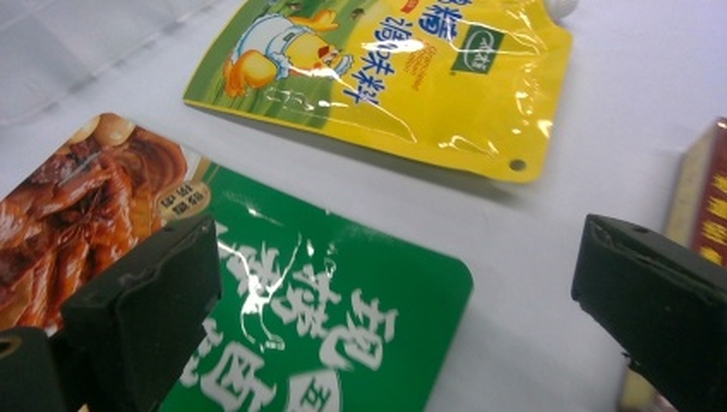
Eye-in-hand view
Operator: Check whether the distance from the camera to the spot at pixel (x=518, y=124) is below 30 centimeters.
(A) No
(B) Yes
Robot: (B)
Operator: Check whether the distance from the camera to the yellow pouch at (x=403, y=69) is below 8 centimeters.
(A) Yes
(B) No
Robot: (B)
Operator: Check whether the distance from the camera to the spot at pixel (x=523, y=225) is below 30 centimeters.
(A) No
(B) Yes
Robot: (B)
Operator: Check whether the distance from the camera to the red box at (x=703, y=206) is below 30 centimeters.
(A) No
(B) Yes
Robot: (B)
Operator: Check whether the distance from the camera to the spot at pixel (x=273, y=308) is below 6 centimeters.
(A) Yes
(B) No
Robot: (B)
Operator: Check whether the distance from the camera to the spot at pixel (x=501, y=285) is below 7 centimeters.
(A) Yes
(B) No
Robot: (B)
